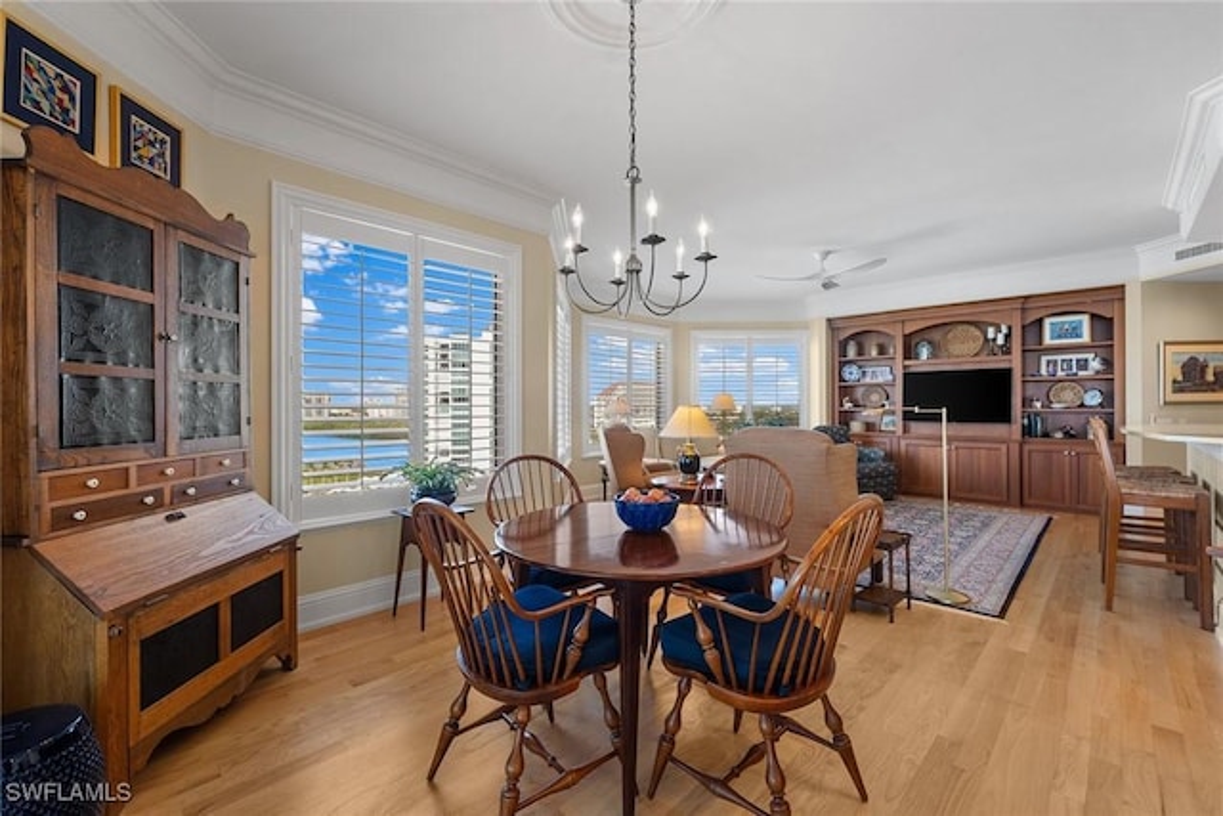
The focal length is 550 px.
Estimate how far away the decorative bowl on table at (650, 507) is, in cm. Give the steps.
Edges: (614, 506), (678, 506)
True span ≈ 24.0 cm
Apparent span = 678 - 614 = 64 px
Distance = focal length * true span / apparent span = 550 * 24.0 / 64 = 206.2 cm
